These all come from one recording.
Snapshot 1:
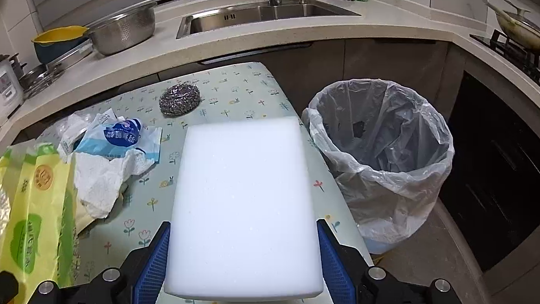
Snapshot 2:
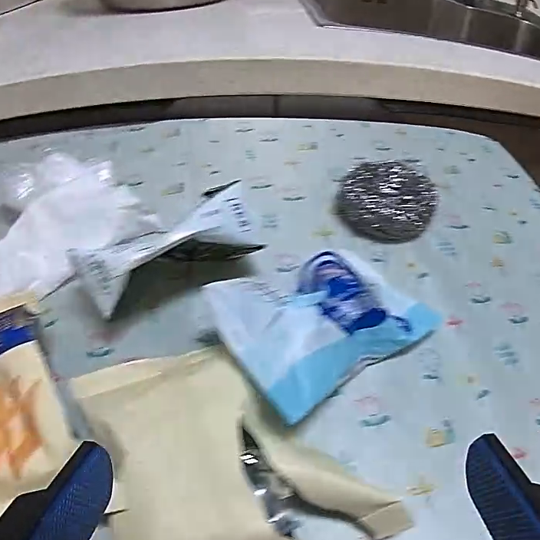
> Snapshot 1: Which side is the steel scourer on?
Left
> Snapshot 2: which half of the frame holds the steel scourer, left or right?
Right
